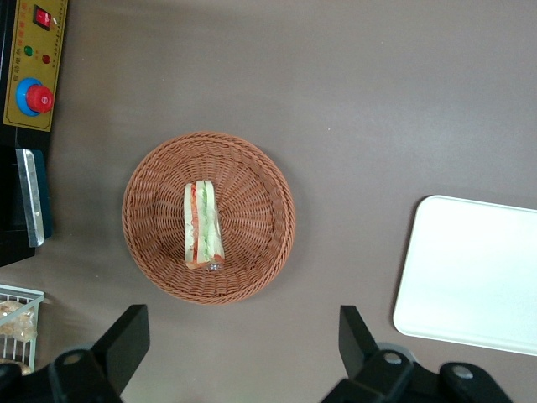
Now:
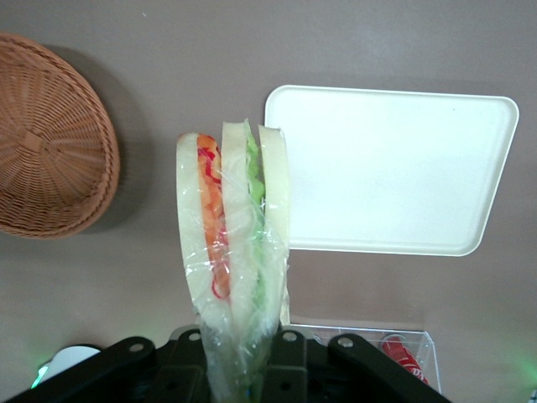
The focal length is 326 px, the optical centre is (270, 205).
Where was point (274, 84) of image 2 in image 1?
[424, 193]
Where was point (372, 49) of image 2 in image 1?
[509, 174]
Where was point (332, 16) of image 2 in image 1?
[479, 146]
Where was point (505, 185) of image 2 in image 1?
out of view
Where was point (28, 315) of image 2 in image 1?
[146, 374]
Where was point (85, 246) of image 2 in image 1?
[223, 313]
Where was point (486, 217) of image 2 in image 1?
out of view
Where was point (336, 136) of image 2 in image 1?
[471, 239]
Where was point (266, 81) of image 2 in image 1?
[418, 189]
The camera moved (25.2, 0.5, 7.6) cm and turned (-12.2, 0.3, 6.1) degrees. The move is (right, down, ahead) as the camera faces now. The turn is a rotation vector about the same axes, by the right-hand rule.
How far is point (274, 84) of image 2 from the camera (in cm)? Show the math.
Match in image 1: (424, 193)
Lens distortion: small
Without the rotation = (424, 193) rotated by (12.2, -0.3, -6.1) degrees = (422, 105)
Shift in x = 422 - 274 = 148 px
Pixels from centre = 422 - 270 = 152 px
Depth = (focal length · move right - pixels from centre · move ahead) / shift = (326 · 25.2 - 152 · 7.6) / 148 = (8215.2 - 1155.2) / 148 = 7060 / 148 = 47.7 cm
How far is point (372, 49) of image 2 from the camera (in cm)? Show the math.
Match in image 1: (509, 174)
Lens distortion: small
Without the rotation = (509, 174) rotated by (12.2, -0.3, -6.1) degrees = (510, 75)
Shift in x = 510 - 372 = 138 px
Pixels from centre = 510 - 270 = 240 px
Depth = (focal length · move right - pixels from centre · move ahead) / shift = (326 · 25.2 - 240 · 7.6) / 138 = (8215.2 - 1824) / 138 = 6391.2 / 138 = 46.3 cm
